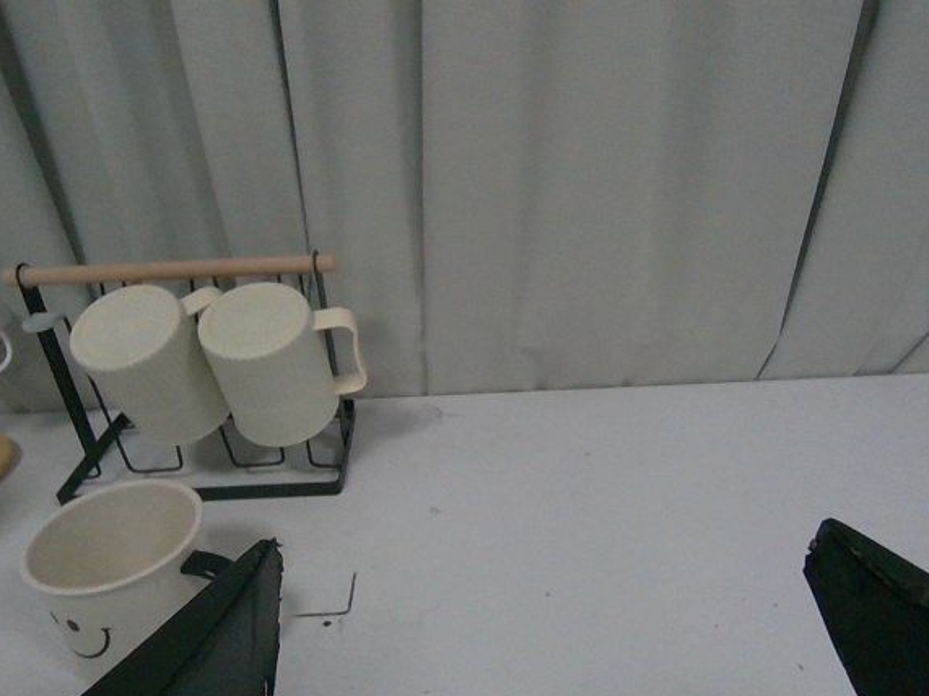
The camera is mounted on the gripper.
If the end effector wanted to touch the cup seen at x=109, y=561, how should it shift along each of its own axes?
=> Left: 22.7 centimetres, then down: 21.4 centimetres, then forward: 21.4 centimetres.
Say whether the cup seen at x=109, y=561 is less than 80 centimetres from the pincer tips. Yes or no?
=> Yes.
